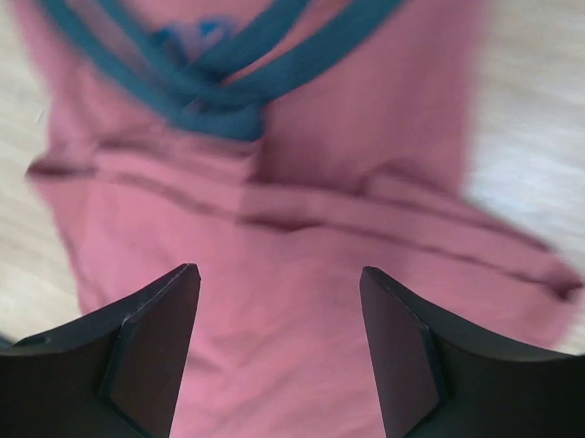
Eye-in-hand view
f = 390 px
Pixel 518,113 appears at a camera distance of 17.0 centimetres.
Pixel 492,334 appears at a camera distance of 8.2 centimetres.
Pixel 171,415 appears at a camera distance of 11.4 centimetres.
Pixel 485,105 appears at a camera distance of 17.2 centimetres.
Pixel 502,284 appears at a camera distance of 19.5 centimetres.
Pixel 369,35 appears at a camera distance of 17.4 centimetres.
